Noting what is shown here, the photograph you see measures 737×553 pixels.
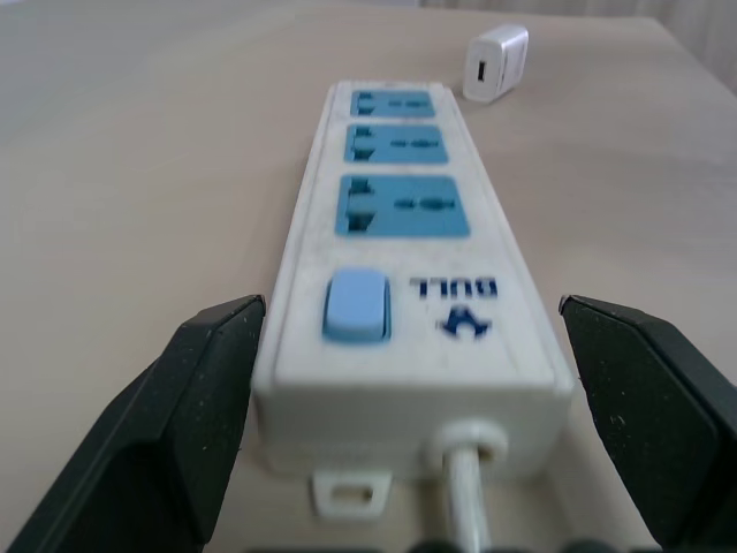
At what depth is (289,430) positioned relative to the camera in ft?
0.29

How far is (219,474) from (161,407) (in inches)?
0.82

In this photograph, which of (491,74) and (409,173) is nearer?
(409,173)

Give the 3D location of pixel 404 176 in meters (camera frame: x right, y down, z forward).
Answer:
(0.011, -0.032, 0.144)

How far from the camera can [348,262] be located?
0.358 ft

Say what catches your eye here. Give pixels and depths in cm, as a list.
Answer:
- white charger (498, 65): 27.0 cm
- blue switch (354, 307): 9.3 cm

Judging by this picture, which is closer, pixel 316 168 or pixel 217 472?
pixel 217 472

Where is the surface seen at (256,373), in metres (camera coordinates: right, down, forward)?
(-0.021, 0.018, 0.083)

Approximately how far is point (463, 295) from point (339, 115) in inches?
4.53

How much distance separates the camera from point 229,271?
0.544 feet

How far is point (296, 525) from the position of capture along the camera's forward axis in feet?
0.32

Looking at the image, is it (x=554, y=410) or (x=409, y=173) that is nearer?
(x=554, y=410)

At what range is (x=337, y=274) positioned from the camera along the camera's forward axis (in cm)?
10.1

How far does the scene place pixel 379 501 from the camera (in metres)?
0.10

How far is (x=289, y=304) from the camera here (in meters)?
0.10

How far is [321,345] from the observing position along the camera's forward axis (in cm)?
8.9
